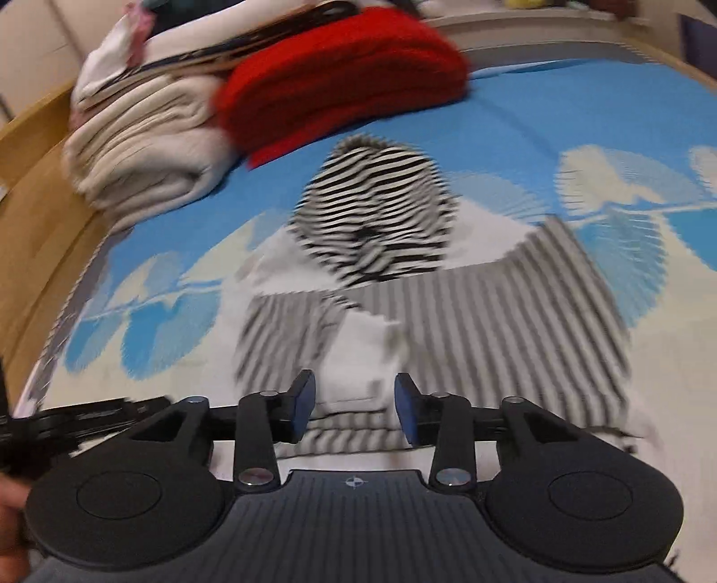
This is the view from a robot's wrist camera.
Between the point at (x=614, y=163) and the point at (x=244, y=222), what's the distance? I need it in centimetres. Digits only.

67.2

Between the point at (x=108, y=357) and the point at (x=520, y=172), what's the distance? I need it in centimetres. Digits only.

81.0

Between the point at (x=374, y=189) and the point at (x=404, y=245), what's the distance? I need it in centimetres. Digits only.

13.2

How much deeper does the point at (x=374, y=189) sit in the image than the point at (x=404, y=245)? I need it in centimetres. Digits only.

8.0

